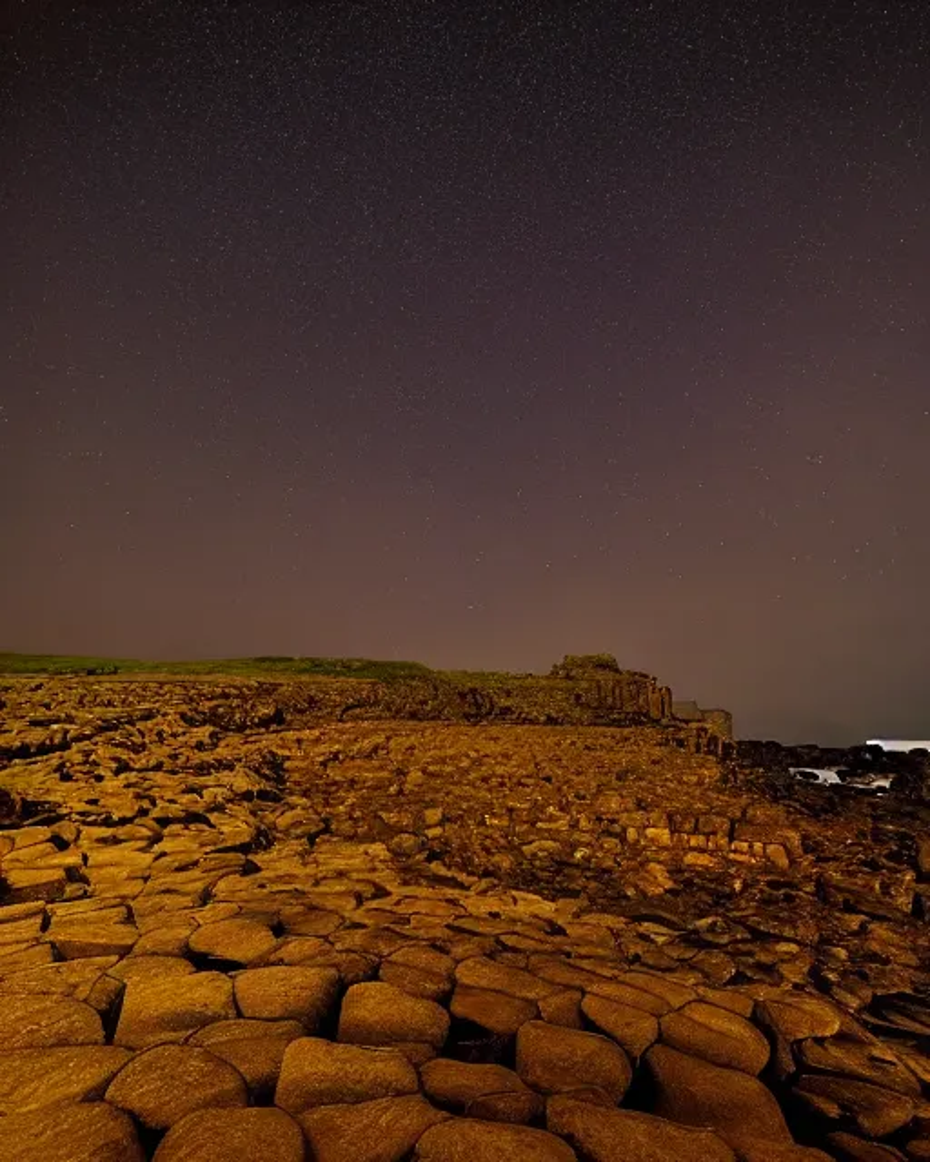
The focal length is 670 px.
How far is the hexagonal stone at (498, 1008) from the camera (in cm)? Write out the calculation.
Endpoints: (452, 994), (536, 1018)
Actual span ≈ 32.7 cm
Span in pixels = √((536 - 452)² + (1018 - 994)²) = 87 px
Depth = focal length · actual span / span in pixels = 670 · 32.7 / 87 = 251.8 cm
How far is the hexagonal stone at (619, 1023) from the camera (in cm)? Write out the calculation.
Endpoints: (586, 994), (651, 1046)
Actual span ≈ 30.4 cm
Span in pixels = √((651 - 586)² + (1046 - 994)²) = 83 px
Depth = focal length · actual span / span in pixels = 670 · 30.4 / 83 = 245.4 cm
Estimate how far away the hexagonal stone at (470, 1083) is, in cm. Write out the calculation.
Endpoints: (421, 1082), (531, 1091)
Actual span ≈ 33.1 cm
Span in pixels = √((531 - 421)² + (1091 - 1082)²) = 110 px
Depth = focal length · actual span / span in pixels = 670 · 33.1 / 110 = 201.6 cm
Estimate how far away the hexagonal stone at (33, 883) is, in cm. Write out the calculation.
Endpoints: (0, 887), (67, 884)
Actual span ≈ 40.1 cm
Span in pixels = √((67 - 0)² + (887 - 884)²) = 67 px
Depth = focal length · actual span / span in pixels = 670 · 40.1 / 67 = 401.0 cm
